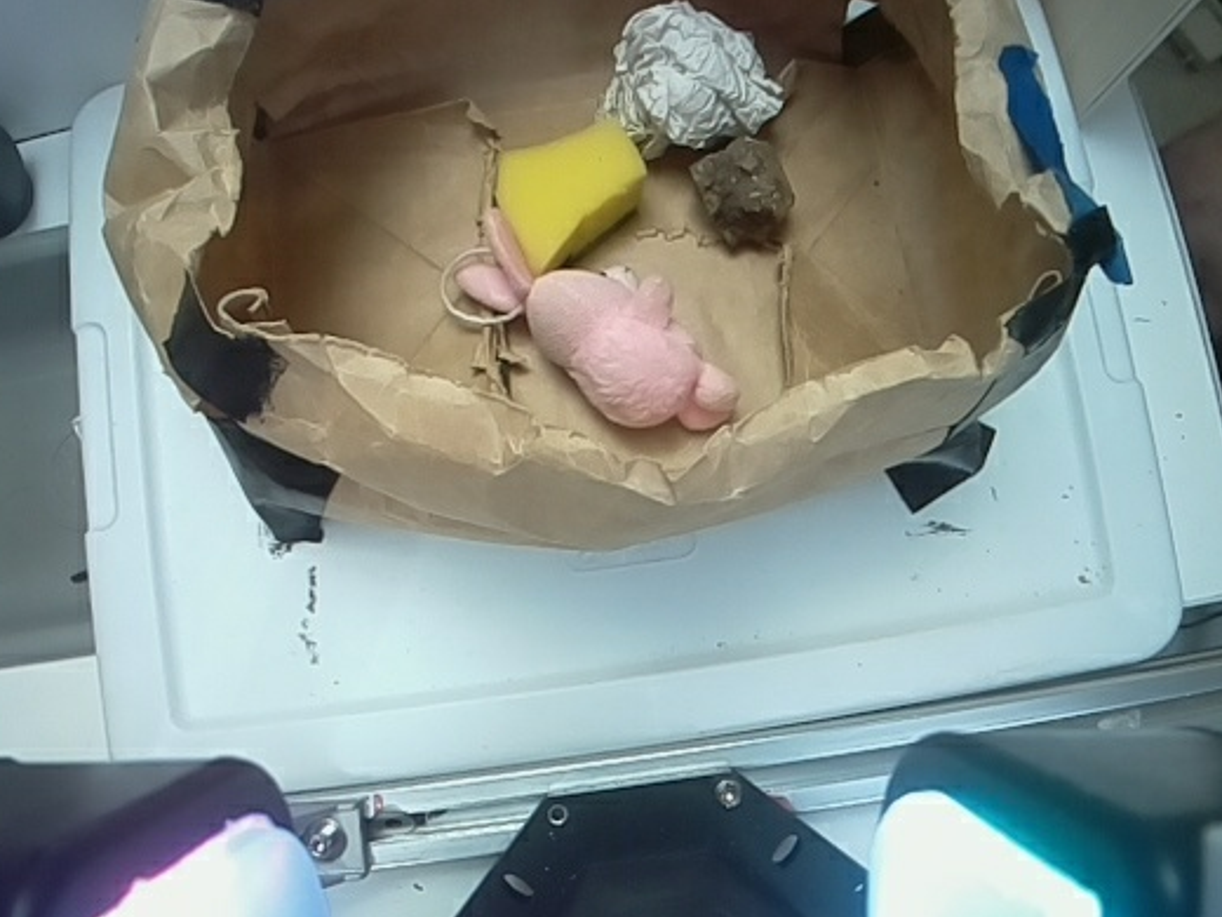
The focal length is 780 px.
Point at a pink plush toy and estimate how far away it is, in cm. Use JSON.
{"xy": [628, 346], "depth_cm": 24.9}
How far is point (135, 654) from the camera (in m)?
0.29
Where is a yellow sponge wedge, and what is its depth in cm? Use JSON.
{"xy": [569, 189], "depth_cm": 26.8}
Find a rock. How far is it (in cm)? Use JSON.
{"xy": [743, 189], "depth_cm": 26.7}
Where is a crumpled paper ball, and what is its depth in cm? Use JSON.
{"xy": [696, 78], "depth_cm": 25.7}
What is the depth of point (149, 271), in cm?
18.1
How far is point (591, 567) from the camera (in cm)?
28.8
